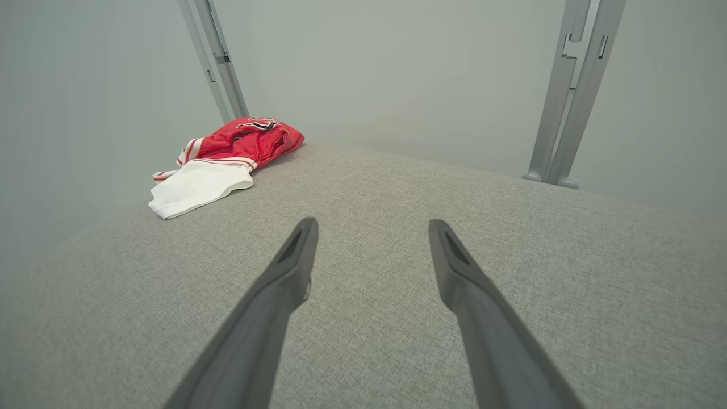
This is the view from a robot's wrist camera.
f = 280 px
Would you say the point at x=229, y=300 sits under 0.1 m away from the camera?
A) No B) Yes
A) No

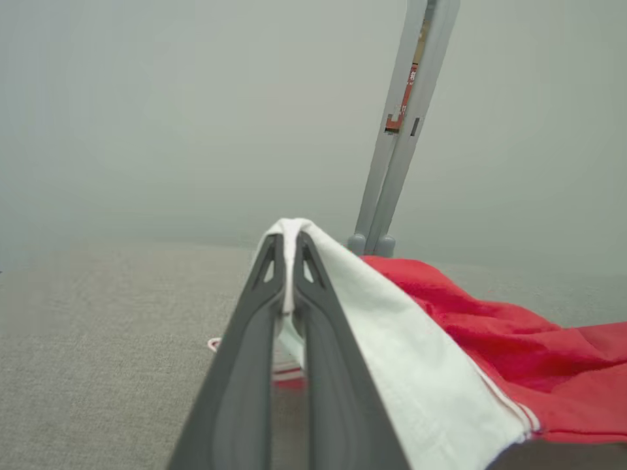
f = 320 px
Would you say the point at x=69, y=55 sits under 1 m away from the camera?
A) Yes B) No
A) Yes

